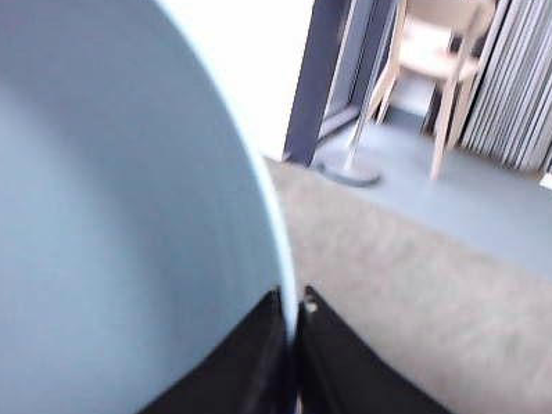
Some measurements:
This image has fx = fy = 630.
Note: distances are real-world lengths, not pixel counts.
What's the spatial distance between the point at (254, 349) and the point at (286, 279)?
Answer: approx. 25 millimetres
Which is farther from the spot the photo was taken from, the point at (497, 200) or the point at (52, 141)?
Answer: the point at (497, 200)
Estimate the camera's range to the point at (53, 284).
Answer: approx. 171 millimetres
